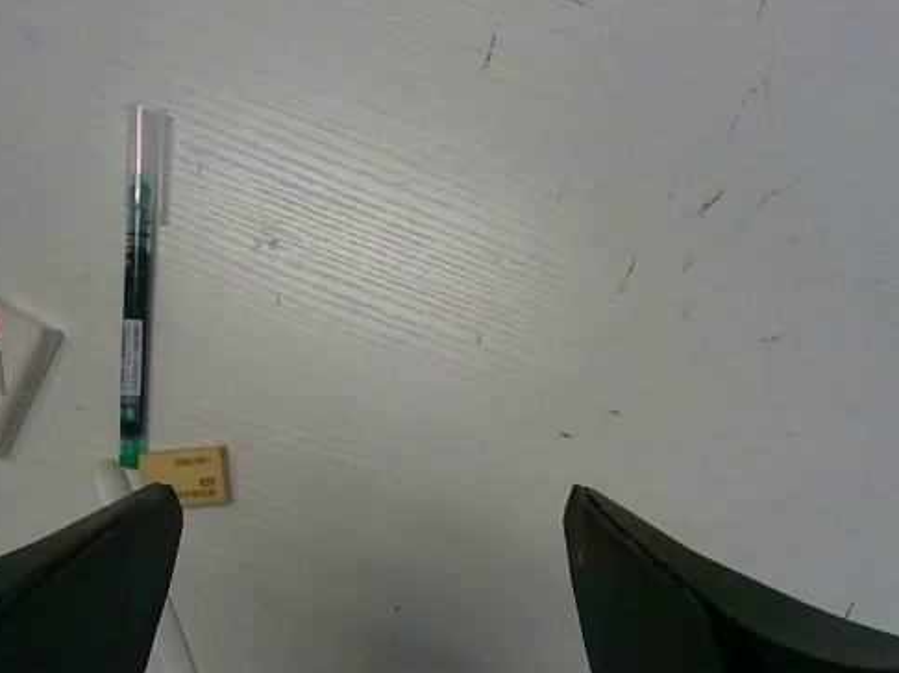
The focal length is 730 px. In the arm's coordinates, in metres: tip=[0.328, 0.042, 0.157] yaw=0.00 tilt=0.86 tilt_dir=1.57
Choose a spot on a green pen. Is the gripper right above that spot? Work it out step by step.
Green pen: at (148, 124)
Where the gripper would land: (384, 453)
Gap right in the image ≈ -0.094 m
Gap up in the image ≈ 0.130 m
Image right, in the arm's axes = (cos(yaw), sin(yaw)) = (cos(0.00), sin(0.00)) = (1.000, 0.000)
Image up, in the arm's axes = (-sin(yaw), cos(yaw)) = (0.000, 1.000)
Move = gap right * image right + gap up * image up = -0.094 * (1.000, 0.000) + 0.130 * (0.000, 1.000) = (-0.094, 0.130) m
Goal = tip + move = (0.328, 0.042) + (-0.094, 0.130) = (0.234, 0.172) m
Distance to move = sqrt((-0.094)^2 + 0.130^2) = 0.160 m
Lined up (within 0.02 m)? 0.160 >= 0.02, so no
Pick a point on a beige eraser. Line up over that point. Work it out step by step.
Beige eraser: at (193, 470)
Where the gripper would land: (384, 453)
Gap right in the image ≈ -0.074 m
Gap up in the image ≈ -0.007 m
Image right, in the arm's axes = (cos(yaw), sin(yaw)) = (cos(0.00), sin(0.00)) = (1.000, 0.000)
Image up, in the arm's axes = (-sin(yaw), cos(yaw)) = (0.000, 1.000)
Move = gap right * image right + gap up * image up = -0.074 * (1.000, 0.000) + (-0.007) * (0.000, 1.000) = (-0.074, -0.007) m
Goal = tip + move = (0.328, 0.042) + (-0.074, -0.007) = (0.254, 0.035) m
Distance to move = sqrt((-0.074)^2 + (-0.007)^2) = 0.074 m
Lined up already (within 0.02 m)? 0.074 >= 0.02, so no
